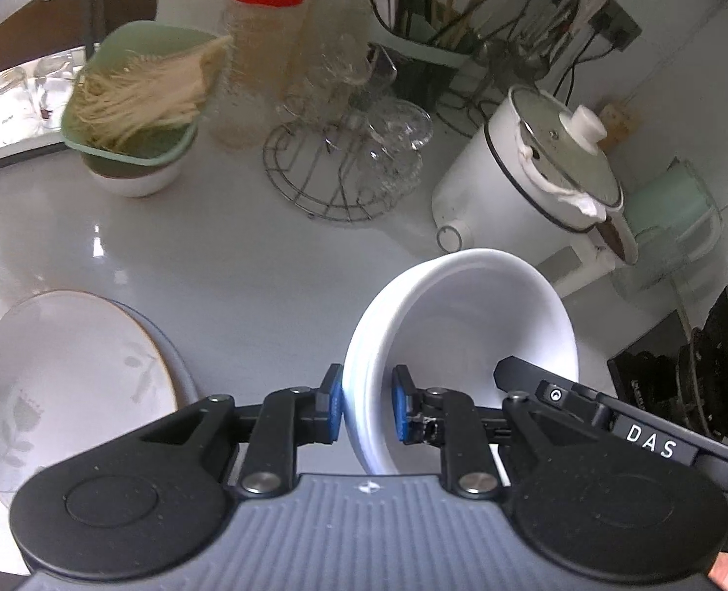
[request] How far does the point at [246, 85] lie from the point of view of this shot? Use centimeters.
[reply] roughly 33.4 cm
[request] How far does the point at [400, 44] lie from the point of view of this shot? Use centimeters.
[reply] roughly 37.4 cm
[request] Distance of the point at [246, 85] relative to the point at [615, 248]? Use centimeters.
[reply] roughly 61.8 cm
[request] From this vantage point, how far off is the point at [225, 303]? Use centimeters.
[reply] roughly 30.9 cm
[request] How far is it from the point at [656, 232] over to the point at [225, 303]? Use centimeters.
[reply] roughly 69.1 cm
